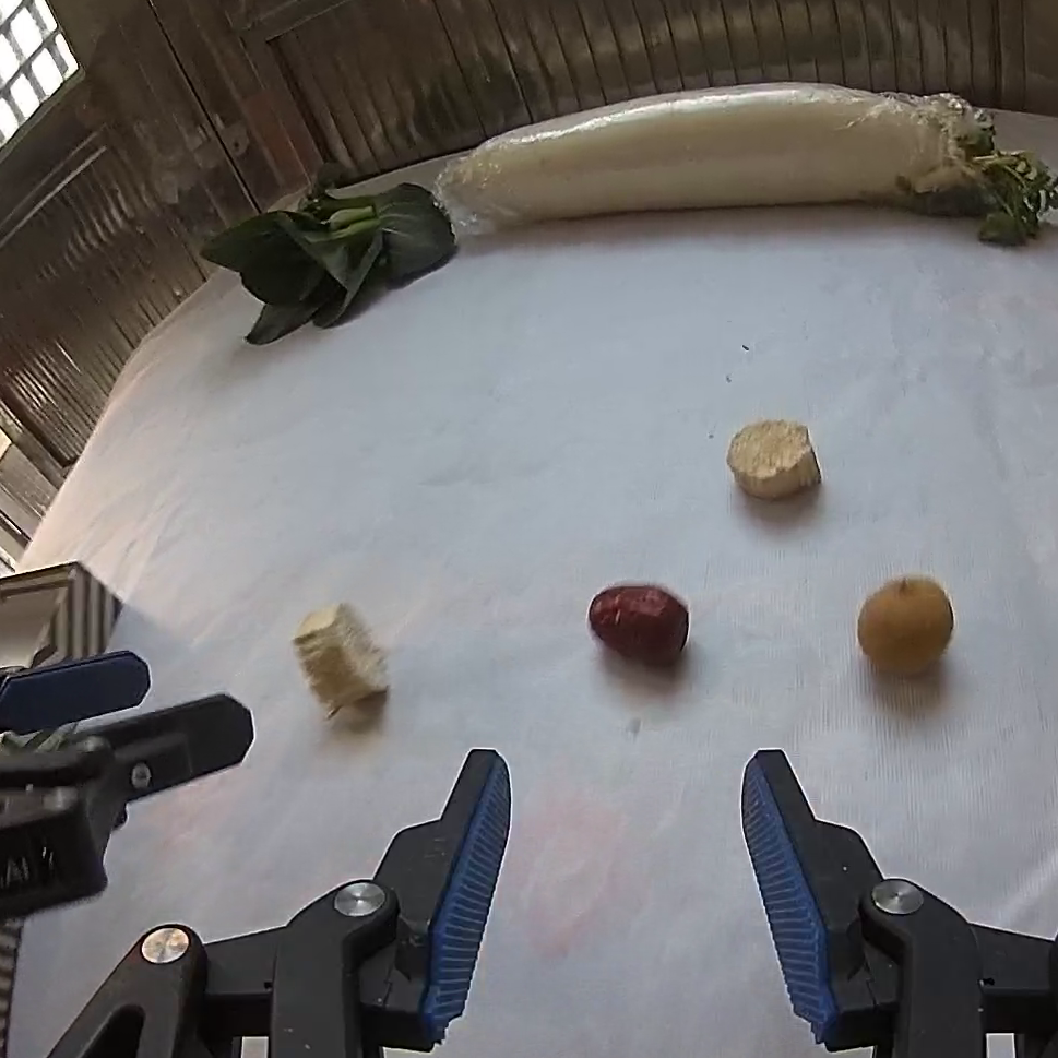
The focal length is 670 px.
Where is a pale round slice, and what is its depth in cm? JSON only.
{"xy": [774, 456], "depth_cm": 19.8}
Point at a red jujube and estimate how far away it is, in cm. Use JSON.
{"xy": [639, 625], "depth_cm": 17.6}
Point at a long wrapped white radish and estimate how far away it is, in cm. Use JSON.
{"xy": [698, 152], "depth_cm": 28.9}
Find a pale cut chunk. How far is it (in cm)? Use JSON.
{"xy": [343, 663], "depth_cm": 19.0}
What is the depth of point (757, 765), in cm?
11.2
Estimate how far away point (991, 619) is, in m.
0.167
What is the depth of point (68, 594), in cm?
23.8
